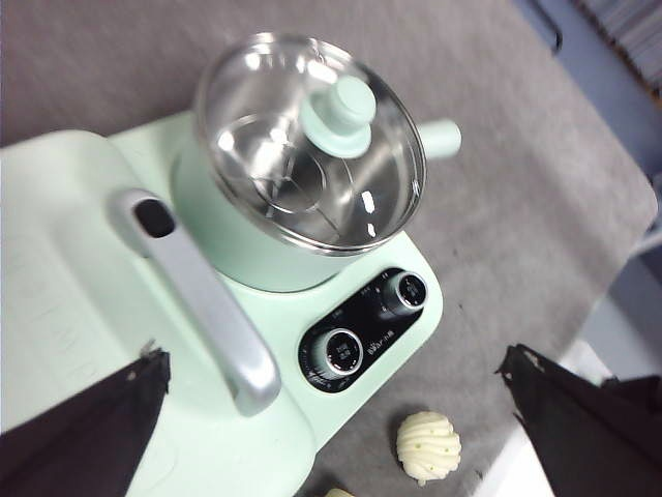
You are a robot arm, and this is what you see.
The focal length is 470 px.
Would the long handle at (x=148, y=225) be on the right or left hand side of a person looking over the camera's shoulder?
left

Which is nearer the left edge of the frame, the smooth cream-white bun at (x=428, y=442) or the long handle?
the long handle

